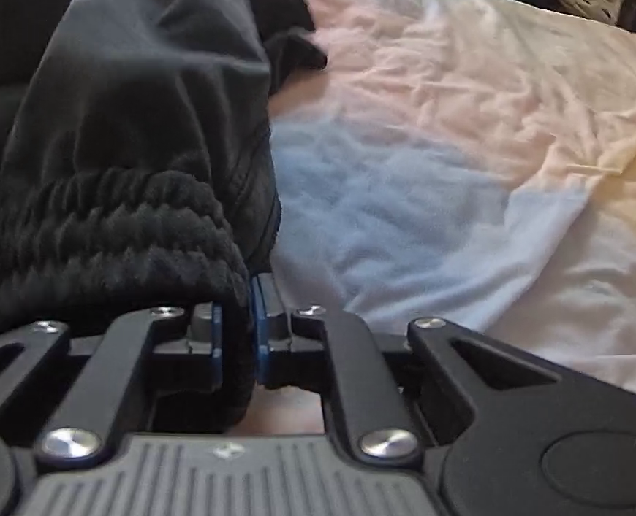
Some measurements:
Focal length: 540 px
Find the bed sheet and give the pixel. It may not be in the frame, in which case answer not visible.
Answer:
<515, 142>
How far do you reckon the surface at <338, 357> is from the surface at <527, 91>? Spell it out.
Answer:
Forty-nine centimetres
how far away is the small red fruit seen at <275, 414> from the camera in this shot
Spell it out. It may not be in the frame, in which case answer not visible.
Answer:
not visible
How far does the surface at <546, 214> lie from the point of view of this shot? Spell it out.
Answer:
Thirty-five centimetres
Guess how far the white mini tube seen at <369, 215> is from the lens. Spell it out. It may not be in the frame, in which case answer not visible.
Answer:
not visible
